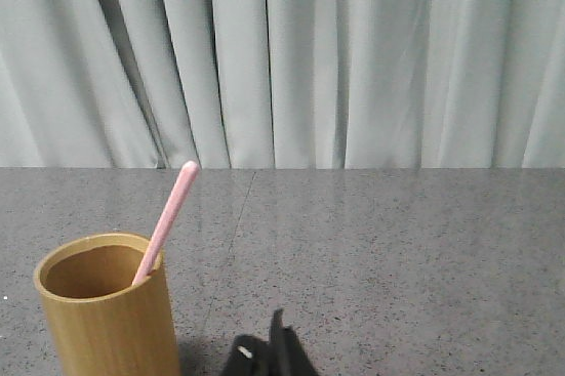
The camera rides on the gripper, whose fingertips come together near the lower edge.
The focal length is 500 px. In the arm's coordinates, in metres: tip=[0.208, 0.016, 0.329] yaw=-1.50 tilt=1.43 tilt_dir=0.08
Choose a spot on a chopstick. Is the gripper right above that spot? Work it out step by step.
Chopstick: pixel (166, 217)
Going straight down, the gripper lands: below the picture
Offset right in the picture: about -0.059 m
Offset up in the picture: about 0.173 m
Picture right, in the arm's axes = (cos(yaw), sin(yaw)) = (cos(-1.50), sin(-1.50)) = (0.071, -0.997)
Picture up, in the arm's axes = (-sin(yaw), cos(yaw)) = (0.997, 0.071)
Move = offset right * picture right + offset up * picture up = -0.059 * (0.071, -0.997) + 0.173 * (0.997, 0.071) = (0.168, 0.071) m
Goal = tip + move = (0.208, 0.016) + (0.168, 0.071) = (0.376, 0.087) m
Length of the move = sqrt(0.168^2 + 0.071^2) = 0.182 m
Lined up (within 0.02 m)? 0.182 >= 0.02, so no
